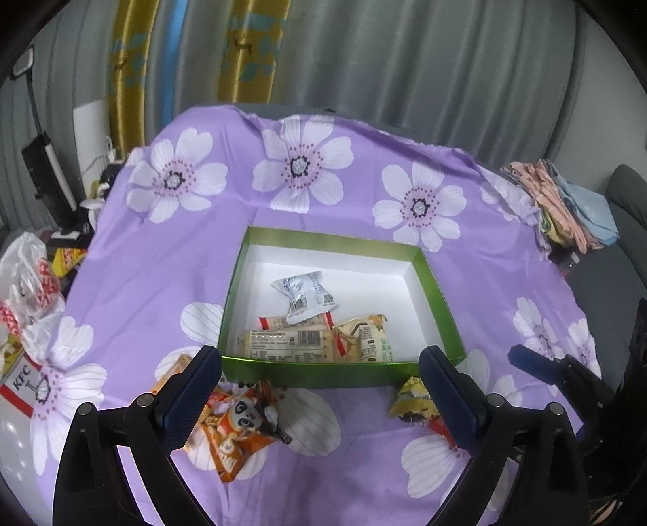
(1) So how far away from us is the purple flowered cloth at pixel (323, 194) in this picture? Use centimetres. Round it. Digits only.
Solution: 54
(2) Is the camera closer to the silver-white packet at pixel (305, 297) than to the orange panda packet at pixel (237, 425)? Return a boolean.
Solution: False
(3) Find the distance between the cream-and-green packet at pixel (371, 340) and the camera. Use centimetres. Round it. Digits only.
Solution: 28
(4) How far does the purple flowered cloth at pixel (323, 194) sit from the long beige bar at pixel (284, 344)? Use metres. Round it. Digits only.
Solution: 0.38
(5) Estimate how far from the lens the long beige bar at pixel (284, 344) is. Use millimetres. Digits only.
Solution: 265
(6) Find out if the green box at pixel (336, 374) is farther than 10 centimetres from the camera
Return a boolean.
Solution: True
